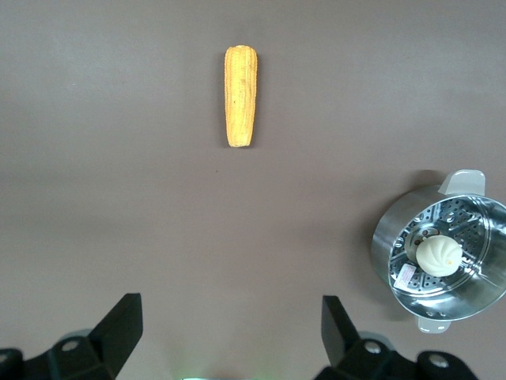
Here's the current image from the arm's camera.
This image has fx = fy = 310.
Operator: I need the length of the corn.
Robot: 153 millimeters.
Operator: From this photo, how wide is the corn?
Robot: 49 millimeters.
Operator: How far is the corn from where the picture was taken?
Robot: 465 millimeters.
